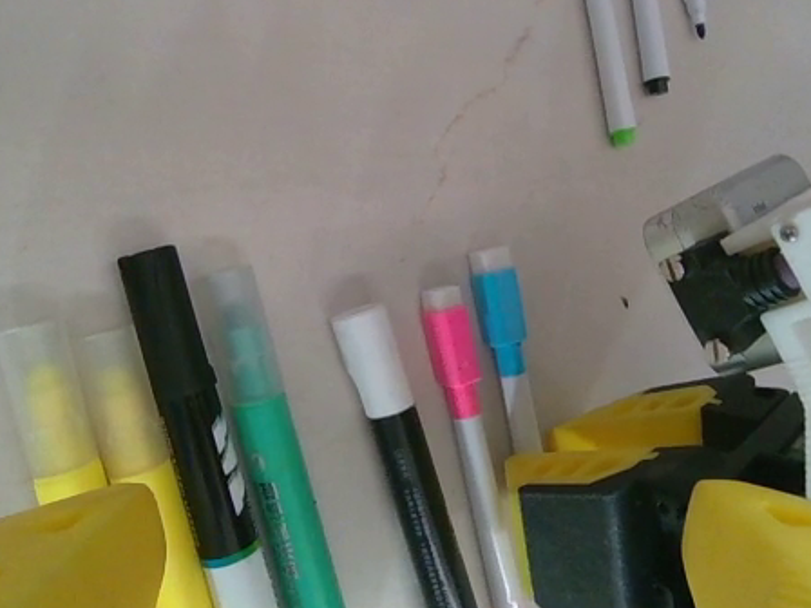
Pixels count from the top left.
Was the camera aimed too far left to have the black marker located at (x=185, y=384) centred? no
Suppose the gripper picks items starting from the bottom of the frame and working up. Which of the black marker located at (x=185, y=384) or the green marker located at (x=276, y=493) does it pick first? the green marker
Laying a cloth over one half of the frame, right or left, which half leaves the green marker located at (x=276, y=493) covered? left
